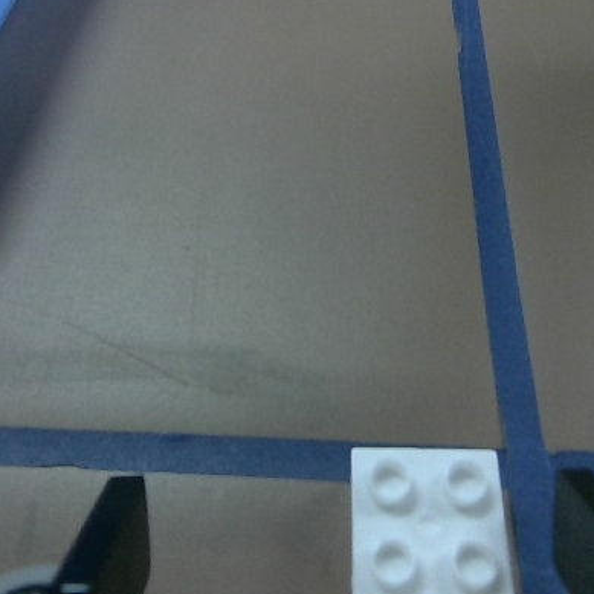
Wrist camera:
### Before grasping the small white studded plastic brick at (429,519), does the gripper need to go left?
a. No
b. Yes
a. No

